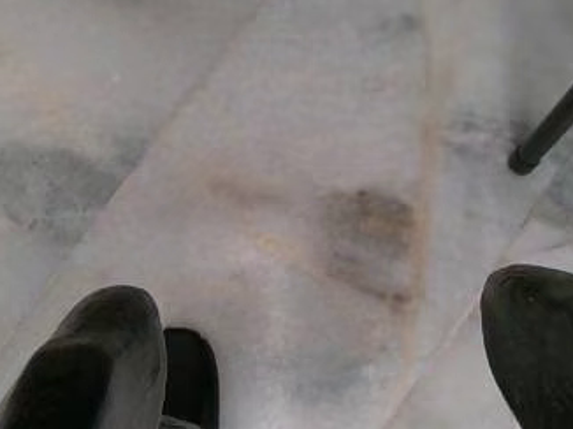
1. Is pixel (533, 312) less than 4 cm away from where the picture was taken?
no
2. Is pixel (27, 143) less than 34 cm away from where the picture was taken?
no
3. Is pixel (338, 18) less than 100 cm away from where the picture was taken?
yes
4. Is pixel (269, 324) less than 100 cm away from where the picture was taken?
yes
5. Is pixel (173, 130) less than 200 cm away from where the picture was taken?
yes
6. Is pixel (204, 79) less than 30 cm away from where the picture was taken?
no
